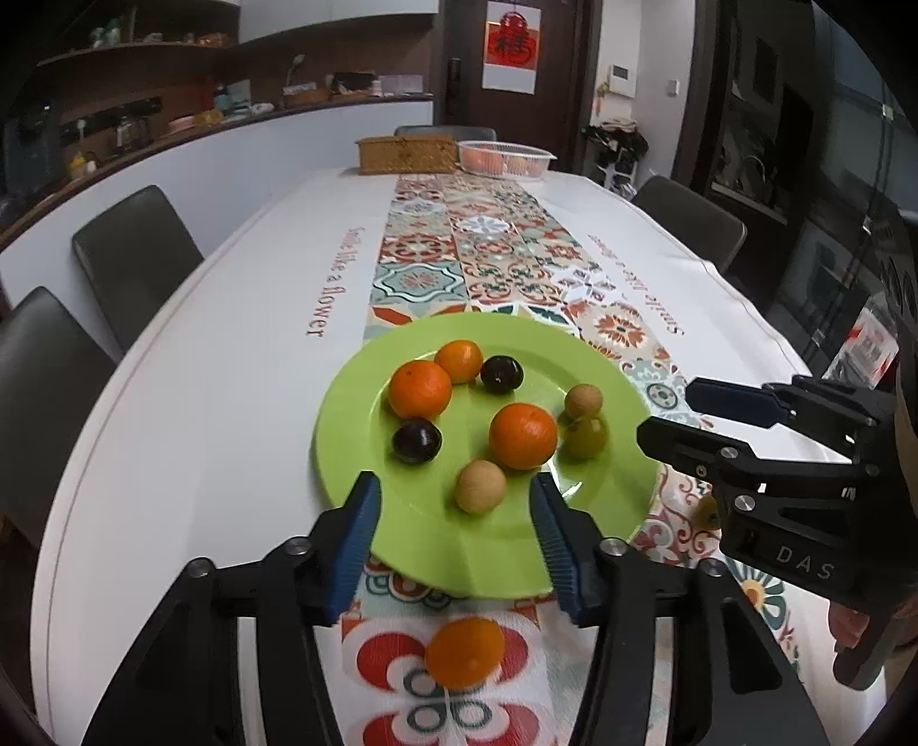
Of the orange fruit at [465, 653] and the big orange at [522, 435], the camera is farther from the big orange.
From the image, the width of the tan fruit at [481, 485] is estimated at 27 mm.
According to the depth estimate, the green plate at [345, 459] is 194 mm from the camera.
